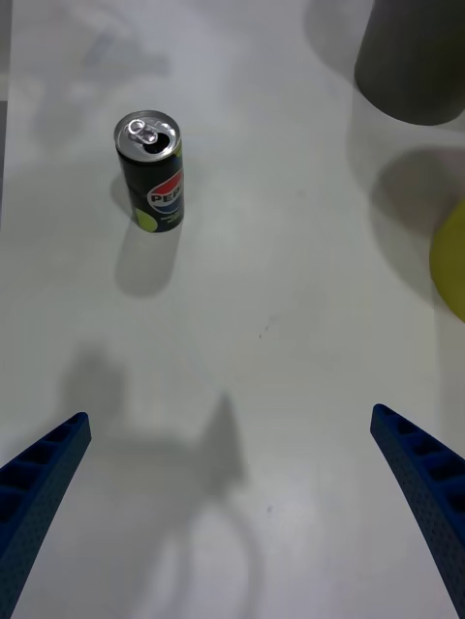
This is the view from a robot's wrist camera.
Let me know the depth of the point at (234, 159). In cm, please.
41.9

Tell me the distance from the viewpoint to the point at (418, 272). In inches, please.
15.4

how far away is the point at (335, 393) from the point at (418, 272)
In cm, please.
16.2

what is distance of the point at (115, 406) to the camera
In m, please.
0.312

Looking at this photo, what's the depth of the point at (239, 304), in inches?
14.0

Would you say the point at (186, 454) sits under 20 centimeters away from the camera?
No.

